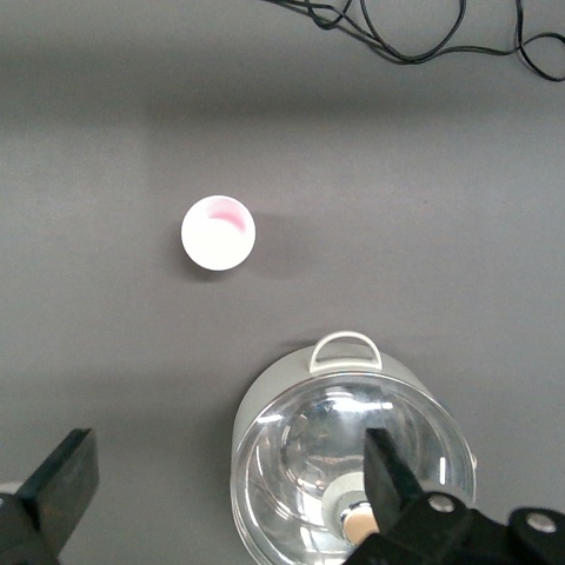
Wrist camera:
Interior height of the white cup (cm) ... 6.6 centimeters
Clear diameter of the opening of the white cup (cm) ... 7.0 centimeters
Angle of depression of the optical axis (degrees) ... 84 degrees
